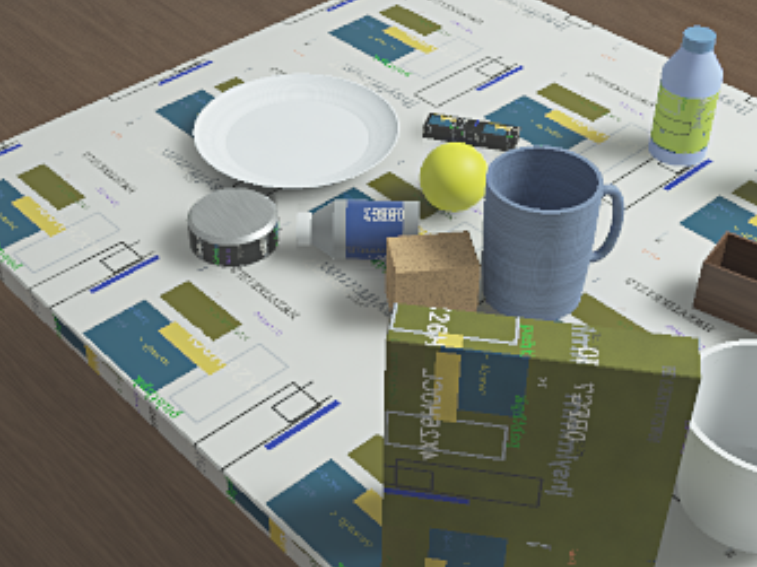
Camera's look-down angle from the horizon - 41°
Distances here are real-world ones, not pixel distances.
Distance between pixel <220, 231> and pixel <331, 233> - 10.2 cm
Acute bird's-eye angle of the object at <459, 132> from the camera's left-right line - 17°
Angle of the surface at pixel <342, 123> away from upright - 89°
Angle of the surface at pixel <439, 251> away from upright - 90°
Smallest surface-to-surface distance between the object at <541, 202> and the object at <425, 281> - 1.0 cm
